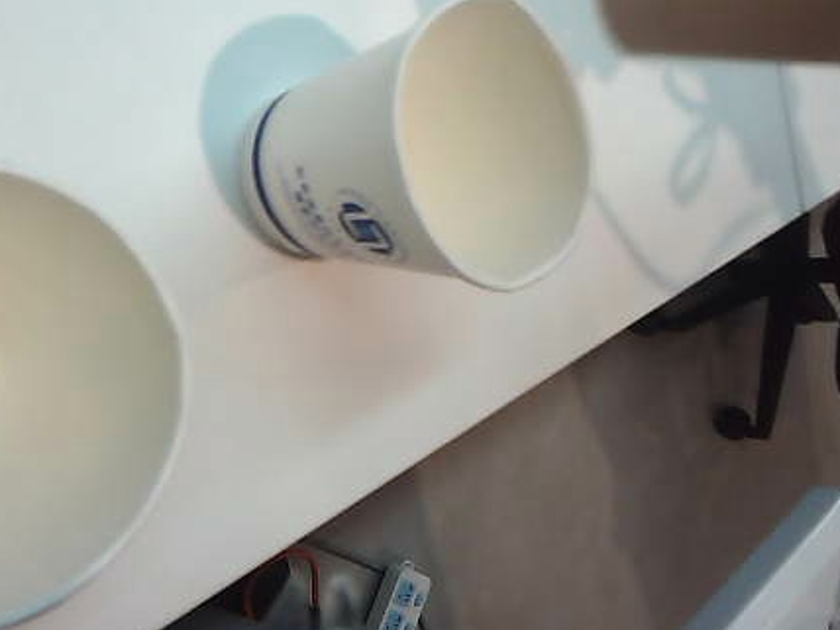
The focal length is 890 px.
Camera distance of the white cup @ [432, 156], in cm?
About 26.9 cm

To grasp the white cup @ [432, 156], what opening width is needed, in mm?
About 68 mm

